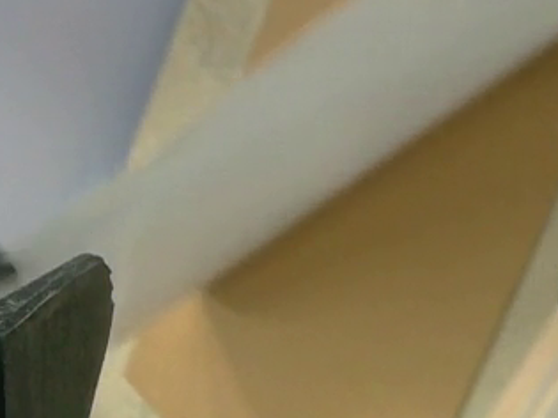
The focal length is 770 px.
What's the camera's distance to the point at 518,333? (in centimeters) Around 41.2 cm.
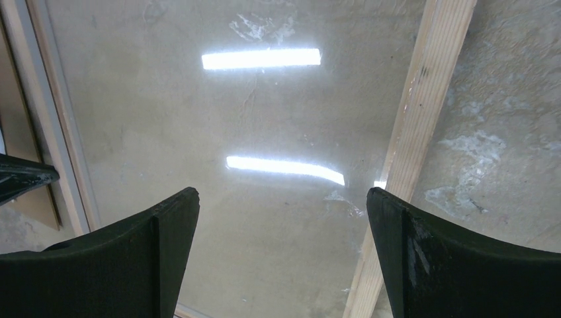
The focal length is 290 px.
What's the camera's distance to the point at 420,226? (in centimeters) Around 9.2 cm.
